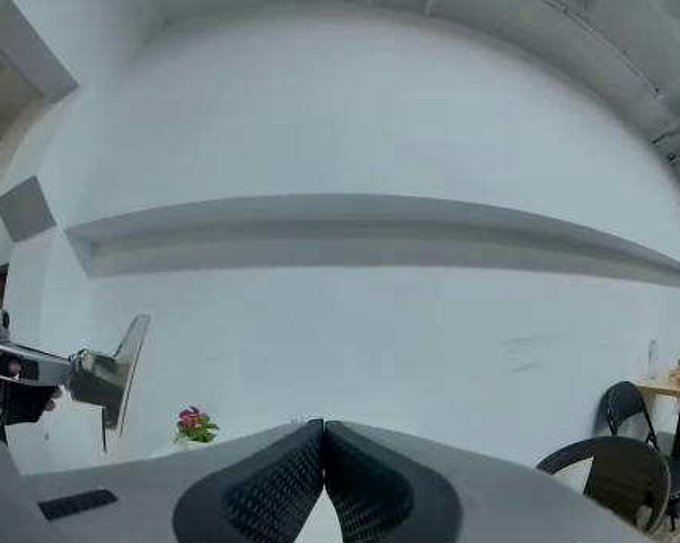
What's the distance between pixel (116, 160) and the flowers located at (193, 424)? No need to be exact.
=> Roughly 96 centimetres
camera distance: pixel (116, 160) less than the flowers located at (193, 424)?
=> No
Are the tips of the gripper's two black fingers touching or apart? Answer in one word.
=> Touching
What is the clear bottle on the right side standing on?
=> The clear bottle is standing on a wooden table.
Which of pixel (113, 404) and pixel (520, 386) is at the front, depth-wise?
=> Pixel (113, 404)
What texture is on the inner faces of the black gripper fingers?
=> a grid of small bumps
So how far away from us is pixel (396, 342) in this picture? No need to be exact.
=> Roughly 71 centimetres
